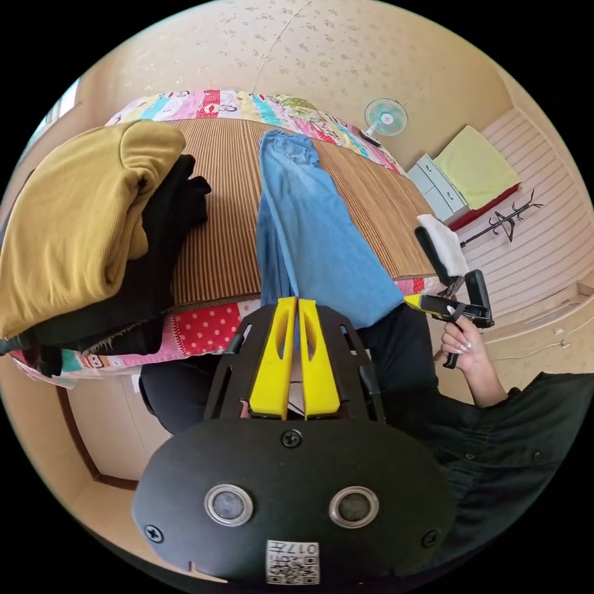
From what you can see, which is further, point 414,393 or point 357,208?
point 357,208

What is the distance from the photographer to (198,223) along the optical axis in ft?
1.152

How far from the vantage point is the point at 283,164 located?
20.75 inches

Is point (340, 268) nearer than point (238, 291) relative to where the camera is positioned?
No

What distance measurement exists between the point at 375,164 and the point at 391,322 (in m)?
1.221

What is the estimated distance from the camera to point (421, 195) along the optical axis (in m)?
1.191

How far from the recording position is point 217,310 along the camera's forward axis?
0.333m

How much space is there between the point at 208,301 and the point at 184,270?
93mm

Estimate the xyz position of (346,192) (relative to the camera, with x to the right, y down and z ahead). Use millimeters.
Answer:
(208, -496, 667)

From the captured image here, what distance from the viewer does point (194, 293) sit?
32.2cm

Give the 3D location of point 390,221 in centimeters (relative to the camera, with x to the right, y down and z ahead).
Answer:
(45.5, -40.9, 74.5)

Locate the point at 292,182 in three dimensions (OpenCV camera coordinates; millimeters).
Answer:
(-22, -413, 513)

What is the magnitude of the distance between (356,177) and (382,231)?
384 millimetres

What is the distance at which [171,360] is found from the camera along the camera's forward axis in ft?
0.978

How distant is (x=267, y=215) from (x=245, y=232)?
8.4 cm

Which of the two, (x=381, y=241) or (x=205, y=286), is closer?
(x=205, y=286)

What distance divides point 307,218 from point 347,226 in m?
0.139

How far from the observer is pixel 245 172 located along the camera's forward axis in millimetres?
470

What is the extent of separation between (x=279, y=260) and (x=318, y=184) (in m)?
0.381

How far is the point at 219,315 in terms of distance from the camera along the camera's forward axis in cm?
33.3

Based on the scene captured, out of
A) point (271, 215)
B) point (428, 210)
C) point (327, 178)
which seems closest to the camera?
point (271, 215)

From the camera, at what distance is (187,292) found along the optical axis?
31.8 cm

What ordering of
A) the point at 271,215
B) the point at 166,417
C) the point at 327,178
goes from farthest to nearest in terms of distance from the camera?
1. the point at 327,178
2. the point at 271,215
3. the point at 166,417
